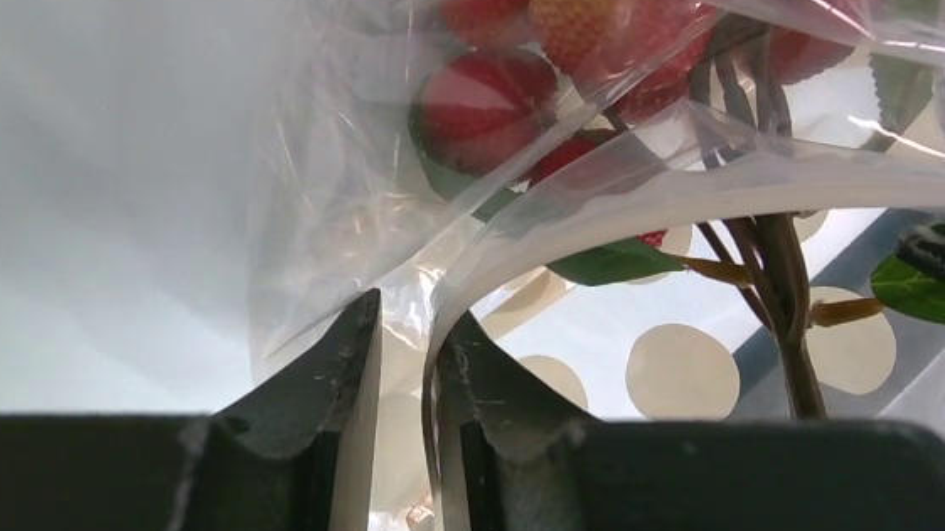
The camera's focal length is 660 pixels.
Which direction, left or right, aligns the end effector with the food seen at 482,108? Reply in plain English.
Right, I think.
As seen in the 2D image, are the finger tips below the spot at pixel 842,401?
No.
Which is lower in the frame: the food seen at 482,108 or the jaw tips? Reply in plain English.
The jaw tips are lower in the frame.
